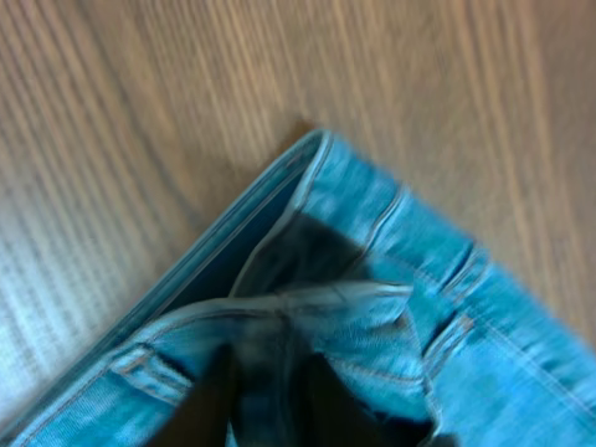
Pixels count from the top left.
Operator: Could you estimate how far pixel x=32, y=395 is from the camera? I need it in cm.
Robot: approximately 15.9 cm
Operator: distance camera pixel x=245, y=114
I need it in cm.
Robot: approximately 16.4 cm
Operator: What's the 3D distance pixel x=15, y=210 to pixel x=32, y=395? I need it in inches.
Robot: approximately 3.0 in
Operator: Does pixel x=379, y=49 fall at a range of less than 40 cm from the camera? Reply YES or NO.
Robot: YES
